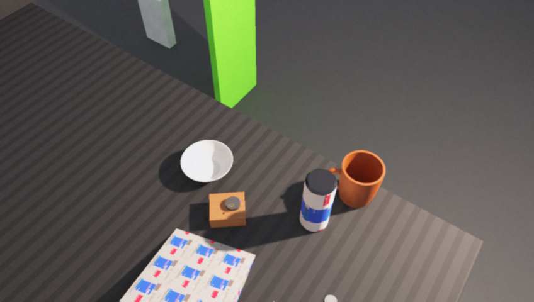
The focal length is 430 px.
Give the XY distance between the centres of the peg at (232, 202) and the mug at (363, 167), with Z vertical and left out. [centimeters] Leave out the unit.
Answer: 24.2
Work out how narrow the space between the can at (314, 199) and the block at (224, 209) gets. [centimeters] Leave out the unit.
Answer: 10.1
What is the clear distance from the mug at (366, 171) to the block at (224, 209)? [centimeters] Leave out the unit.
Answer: 14.9
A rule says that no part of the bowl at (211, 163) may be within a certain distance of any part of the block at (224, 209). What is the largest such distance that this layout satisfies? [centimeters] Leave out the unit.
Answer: 2.7
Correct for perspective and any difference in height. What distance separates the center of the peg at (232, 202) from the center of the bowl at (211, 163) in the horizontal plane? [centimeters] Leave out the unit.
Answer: 11.5
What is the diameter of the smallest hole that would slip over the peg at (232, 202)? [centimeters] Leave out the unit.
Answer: 2.8
